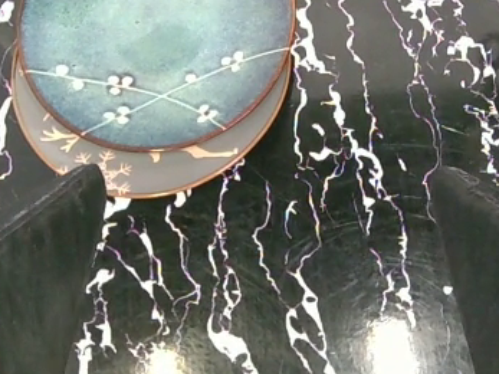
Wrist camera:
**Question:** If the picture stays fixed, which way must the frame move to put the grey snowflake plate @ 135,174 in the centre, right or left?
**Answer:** Left.

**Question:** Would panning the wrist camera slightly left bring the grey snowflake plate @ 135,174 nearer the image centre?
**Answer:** Yes.

